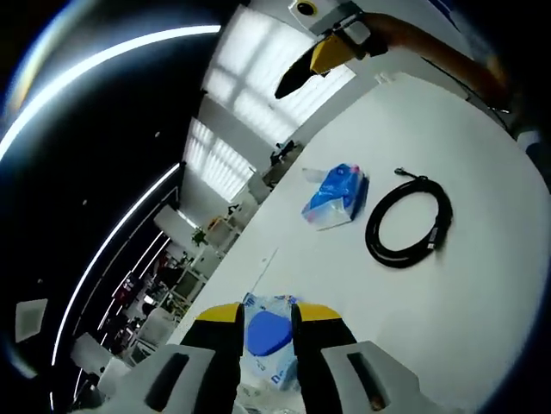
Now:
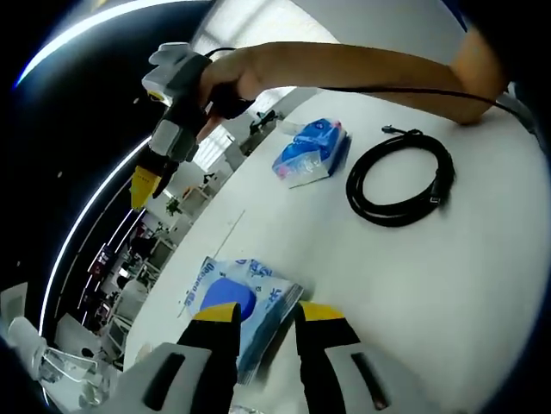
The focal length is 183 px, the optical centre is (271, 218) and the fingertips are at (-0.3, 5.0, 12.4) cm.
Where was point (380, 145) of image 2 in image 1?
[395, 190]
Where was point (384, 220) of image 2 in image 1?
[395, 262]
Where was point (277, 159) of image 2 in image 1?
[306, 206]
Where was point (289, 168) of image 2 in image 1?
[317, 214]
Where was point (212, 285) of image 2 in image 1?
[254, 317]
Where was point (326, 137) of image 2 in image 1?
[347, 184]
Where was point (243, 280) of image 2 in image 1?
[282, 313]
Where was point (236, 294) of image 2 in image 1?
[275, 324]
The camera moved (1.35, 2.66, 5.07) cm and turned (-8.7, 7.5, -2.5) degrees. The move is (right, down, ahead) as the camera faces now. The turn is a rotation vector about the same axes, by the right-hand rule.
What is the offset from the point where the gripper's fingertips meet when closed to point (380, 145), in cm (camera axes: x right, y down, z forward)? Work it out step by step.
Match in image 1: (395, 190)
Lens distortion: too large to triangulate
Depth by eye ≈ 19.5 cm
Right of the camera ≈ 14.5 cm
Down from the camera ≈ -9.7 cm
From the fingertips = (right, down, depth) - fingertips = (14.5, -9.7, 19.5) - (-0.3, 5.0, 12.4) = (14.8, -14.7, 7.1) cm
Between the fingers? no
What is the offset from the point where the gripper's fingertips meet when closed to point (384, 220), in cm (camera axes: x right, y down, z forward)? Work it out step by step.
Match in image 1: (395, 262)
Lens distortion: too large to triangulate
Depth by eye ≈ 13.9 cm
Right of the camera ≈ 10.0 cm
Down from the camera ≈ 0.2 cm
From the fingertips = (right, down, depth) - fingertips = (10.0, 0.2, 13.9) - (-0.3, 5.0, 12.4) = (10.3, -4.8, 1.5) cm
Between the fingers? no
